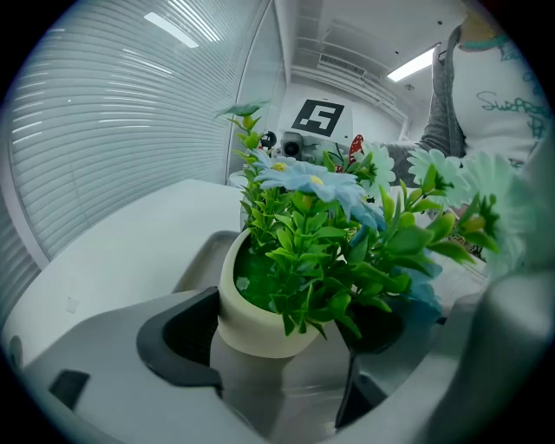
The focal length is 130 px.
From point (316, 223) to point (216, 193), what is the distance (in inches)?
16.48

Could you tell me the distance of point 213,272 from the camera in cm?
16.5

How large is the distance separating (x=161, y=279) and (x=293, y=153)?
0.242 metres

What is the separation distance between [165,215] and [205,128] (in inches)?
24.04

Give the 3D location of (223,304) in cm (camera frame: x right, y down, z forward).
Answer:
(-3.9, 5.9, 8.1)

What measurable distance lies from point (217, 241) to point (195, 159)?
0.638 m

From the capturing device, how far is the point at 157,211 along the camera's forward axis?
10.17 inches

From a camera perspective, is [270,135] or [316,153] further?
[270,135]

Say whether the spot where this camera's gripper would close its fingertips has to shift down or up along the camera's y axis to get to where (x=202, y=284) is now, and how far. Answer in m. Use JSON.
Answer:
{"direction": "down", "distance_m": 0.026}

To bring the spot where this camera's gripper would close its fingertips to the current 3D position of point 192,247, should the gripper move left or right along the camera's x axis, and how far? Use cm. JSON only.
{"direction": "left", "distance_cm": 15.7}

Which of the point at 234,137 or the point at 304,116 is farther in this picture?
the point at 234,137

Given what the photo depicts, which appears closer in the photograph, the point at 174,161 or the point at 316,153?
the point at 316,153

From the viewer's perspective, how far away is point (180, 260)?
0.174 metres

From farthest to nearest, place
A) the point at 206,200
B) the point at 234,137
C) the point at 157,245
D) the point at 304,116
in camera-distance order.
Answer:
the point at 234,137, the point at 206,200, the point at 157,245, the point at 304,116

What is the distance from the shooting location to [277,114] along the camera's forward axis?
2.061 meters

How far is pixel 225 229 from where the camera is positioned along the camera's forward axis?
26.9 cm

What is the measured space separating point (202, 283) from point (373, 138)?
3.834 meters

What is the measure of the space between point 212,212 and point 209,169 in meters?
0.610

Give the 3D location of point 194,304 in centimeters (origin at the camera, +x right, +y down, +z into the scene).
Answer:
(-5.1, 5.0, 6.4)

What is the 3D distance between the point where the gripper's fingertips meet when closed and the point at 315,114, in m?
0.187

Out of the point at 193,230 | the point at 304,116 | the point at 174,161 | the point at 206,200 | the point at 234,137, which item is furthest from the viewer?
the point at 234,137

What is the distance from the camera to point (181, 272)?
158 mm

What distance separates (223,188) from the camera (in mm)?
474

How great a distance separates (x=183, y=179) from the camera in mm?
557

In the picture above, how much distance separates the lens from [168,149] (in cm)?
40.6

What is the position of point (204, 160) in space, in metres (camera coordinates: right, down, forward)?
(-0.438, -0.368, 0.674)

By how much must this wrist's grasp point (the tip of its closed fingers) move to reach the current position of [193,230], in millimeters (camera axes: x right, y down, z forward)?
(-180, -38, 131)
